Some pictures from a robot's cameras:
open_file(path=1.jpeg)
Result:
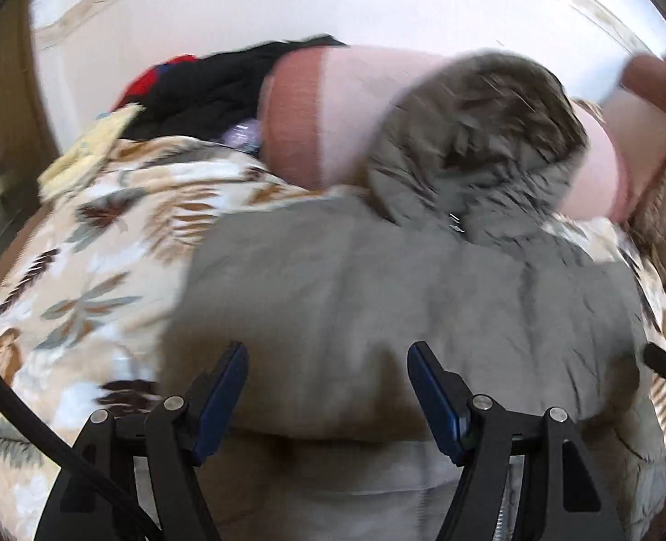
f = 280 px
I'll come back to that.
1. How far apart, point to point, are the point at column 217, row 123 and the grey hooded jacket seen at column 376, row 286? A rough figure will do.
0.43 meters
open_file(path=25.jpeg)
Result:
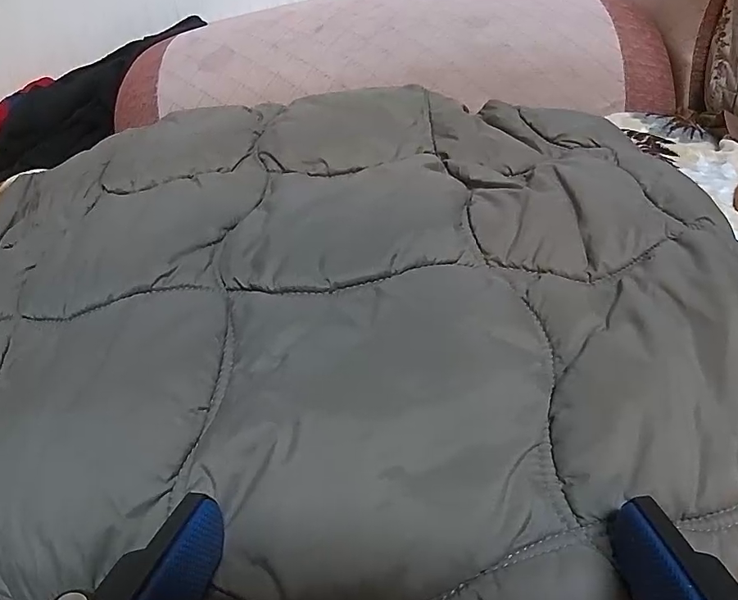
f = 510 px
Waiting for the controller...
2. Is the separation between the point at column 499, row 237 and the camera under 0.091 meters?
no
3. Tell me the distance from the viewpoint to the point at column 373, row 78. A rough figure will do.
0.58 meters
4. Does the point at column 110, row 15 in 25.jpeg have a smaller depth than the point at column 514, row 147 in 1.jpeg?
no
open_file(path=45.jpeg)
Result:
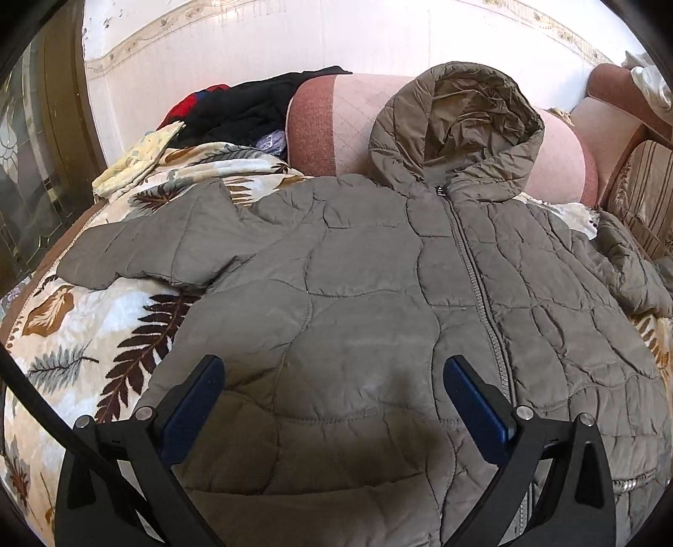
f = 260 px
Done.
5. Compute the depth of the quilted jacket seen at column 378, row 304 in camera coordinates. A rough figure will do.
0.19 meters
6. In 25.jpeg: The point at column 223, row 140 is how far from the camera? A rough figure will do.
0.25 meters
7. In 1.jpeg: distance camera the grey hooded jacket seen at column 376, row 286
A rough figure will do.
0.18 meters
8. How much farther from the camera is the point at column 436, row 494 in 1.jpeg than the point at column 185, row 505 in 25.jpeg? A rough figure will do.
0.02 meters
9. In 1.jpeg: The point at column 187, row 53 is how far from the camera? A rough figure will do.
0.47 meters
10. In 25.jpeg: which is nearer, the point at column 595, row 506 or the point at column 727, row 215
the point at column 595, row 506
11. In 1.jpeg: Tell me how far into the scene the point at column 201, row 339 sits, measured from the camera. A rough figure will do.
0.16 meters
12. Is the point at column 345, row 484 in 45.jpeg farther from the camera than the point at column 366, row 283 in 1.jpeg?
no
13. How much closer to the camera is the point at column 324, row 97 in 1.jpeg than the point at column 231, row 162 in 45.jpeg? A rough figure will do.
0.08 meters
